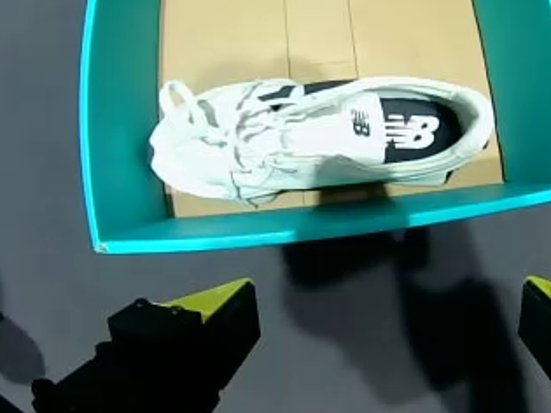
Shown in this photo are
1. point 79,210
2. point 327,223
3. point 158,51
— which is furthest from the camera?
point 79,210

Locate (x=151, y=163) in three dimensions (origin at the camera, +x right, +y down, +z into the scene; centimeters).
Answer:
(-12.3, -3.7, 34.9)

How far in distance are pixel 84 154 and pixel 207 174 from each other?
102mm

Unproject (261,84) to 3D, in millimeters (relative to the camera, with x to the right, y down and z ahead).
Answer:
(-15, -99, 298)

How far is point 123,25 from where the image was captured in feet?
0.942

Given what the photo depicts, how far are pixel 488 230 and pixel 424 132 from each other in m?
0.143

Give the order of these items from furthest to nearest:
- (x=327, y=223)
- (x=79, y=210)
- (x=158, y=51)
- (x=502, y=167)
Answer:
(x=79, y=210) > (x=158, y=51) > (x=502, y=167) > (x=327, y=223)

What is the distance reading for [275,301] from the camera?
1.234ft

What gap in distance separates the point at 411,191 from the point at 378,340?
6.45 inches

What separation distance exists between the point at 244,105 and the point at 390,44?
171 mm

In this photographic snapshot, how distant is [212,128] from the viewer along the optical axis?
0.289 m

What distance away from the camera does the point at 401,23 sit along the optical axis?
333 millimetres

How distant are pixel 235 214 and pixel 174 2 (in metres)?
0.239

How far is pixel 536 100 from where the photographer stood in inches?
9.70

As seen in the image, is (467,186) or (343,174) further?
(467,186)

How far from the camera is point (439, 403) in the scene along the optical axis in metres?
0.367

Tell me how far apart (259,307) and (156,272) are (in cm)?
11.8

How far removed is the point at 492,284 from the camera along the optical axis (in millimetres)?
349

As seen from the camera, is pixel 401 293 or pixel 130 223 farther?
pixel 401 293

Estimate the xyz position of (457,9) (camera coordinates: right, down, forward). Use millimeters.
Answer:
(187, -213, 324)

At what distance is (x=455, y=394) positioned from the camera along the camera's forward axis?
364mm

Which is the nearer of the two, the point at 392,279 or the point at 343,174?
the point at 343,174

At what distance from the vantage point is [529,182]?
281 mm
